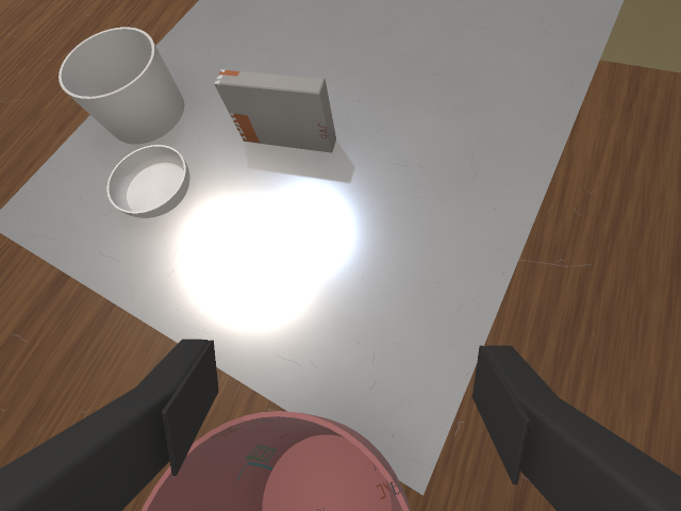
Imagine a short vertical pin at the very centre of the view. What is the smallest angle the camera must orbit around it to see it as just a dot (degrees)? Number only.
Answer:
25
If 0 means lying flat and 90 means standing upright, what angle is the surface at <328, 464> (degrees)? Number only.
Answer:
0
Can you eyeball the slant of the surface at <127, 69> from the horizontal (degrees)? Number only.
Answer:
86
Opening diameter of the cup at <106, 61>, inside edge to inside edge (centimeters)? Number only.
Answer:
7.4
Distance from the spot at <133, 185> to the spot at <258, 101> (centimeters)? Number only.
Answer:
12.8
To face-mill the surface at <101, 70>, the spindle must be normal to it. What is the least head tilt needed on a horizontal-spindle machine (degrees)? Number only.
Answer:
4
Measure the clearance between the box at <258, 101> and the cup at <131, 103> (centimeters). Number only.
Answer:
6.4
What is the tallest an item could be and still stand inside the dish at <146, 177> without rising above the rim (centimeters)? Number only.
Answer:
1.5
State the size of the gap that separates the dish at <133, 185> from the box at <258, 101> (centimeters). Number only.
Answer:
4.8
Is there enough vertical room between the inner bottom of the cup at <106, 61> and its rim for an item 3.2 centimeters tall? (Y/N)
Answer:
Y.
